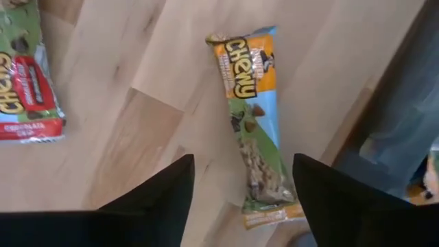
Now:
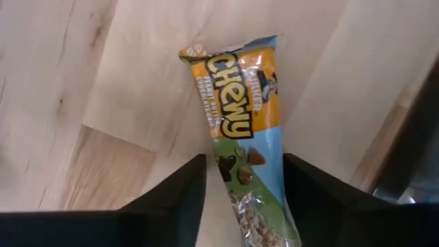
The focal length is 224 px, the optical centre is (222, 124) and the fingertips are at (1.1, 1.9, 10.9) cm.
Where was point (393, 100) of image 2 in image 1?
[362, 83]
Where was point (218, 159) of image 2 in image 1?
[231, 115]
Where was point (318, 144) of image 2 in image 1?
[306, 113]
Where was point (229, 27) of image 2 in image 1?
[243, 21]
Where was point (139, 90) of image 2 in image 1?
[174, 65]
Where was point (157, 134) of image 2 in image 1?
[185, 97]
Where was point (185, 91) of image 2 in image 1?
[208, 67]
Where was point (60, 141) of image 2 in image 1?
[112, 99]
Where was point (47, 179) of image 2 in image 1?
[100, 127]
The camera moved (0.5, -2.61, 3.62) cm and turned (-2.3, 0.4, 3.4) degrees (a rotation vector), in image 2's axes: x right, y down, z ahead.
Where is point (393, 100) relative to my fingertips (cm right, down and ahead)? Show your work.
Same point in image 1: (362, 83)
Lens distortion: small
Corrected for the turn = (362, 83) rotated by (2.3, -0.4, -3.4) degrees = (358, 66)
Shift in x = 358 - 393 = -35 px
Pixels from centre = 358 - 222 = 136 px
Depth = (focal length × move right - pixels from centre × move ahead) / shift = (224 × 0.5 - 136 × 3.62) / (-35) = (112 - 492.32) / (-35) = -380.32 / (-35) = 10.9 cm
Right of the camera = (x - centre x) × depth / focal length = (393 - 222) × 10.9 / 224 = 8.3 cm
Down from the camera = (y - centre y) × depth / focal length = (100 - 124) × 10.9 / 224 = -1.2 cm
Offset = (right, down, depth) - fingertips = (8.3, -1.2, 10.9) - (1.1, 1.9, 10.9) = (7.2, -3.1, 0.0) cm
Between the fingers? no
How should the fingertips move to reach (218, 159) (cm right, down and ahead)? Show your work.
Same point in image 1: (231, 115)
Lens distortion: small
Corrected for the turn = (231, 115) rotated by (2.3, -0.4, -3.4) degrees = (229, 106)
Shift in y = 106 - 159 = -53 px
Pixels from centre = 106 - 124 = -18 px
Depth = (focal length × move down - pixels from centre × move ahead) / shift = (224 × (-2.61) - (-18) × 3.62) / (-53) = (-584.64 - (-65.16)) / (-53) = -519.48 / (-53) = 9.8 cm
Right of the camera = (x - centre x) × depth / focal length = (218 - 222) × 9.8 / 224 = -0.2 cm
Down from the camera = (y - centre y) × depth / focal length = (159 - 124) × 9.8 / 224 = 1.5 cm
Offset = (right, down, depth) - fingertips = (-0.2, 1.5, 9.8) - (1.1, 1.9, 10.9) = (-1.3, -0.4, -1.1) cm
Between the fingers? yes
